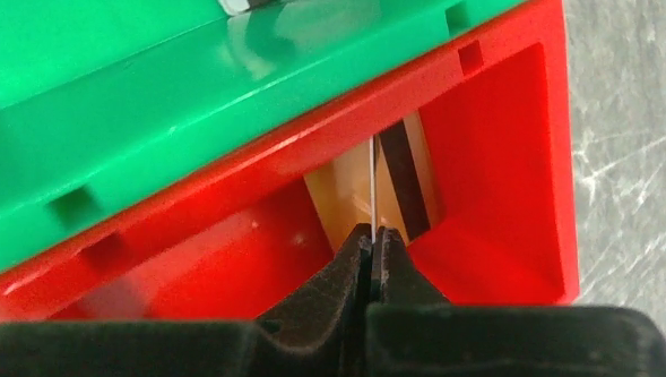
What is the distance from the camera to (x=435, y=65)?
0.112 m

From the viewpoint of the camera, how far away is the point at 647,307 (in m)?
0.399

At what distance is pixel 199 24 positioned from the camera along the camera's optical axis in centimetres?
16.2

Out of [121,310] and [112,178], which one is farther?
[121,310]

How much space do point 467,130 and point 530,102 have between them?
0.039 metres

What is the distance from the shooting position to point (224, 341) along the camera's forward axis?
0.034 m

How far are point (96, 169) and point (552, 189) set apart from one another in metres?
0.129

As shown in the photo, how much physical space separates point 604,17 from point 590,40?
0.049 ft

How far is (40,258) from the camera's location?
0.302 ft

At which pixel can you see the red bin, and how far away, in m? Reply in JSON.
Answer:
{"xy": [496, 134], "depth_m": 0.165}

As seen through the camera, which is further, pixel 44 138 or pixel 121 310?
pixel 121 310

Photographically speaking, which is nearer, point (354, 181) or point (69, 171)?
point (69, 171)

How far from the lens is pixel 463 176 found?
0.653 feet

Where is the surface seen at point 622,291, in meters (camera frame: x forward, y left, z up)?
(0.366, -0.231, -0.082)

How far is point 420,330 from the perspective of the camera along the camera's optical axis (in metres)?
0.032

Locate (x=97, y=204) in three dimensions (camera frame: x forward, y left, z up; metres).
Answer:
(0.093, 0.041, -0.003)

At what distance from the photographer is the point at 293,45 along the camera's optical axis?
0.115 m

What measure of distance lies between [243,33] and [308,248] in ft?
0.324
